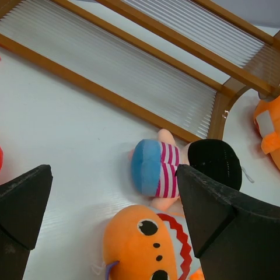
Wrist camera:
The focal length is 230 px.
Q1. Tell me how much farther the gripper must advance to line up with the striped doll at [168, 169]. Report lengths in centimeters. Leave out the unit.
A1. 9.4

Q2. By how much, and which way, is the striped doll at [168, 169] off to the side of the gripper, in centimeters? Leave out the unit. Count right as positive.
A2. +7.1

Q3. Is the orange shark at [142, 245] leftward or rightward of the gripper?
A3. right

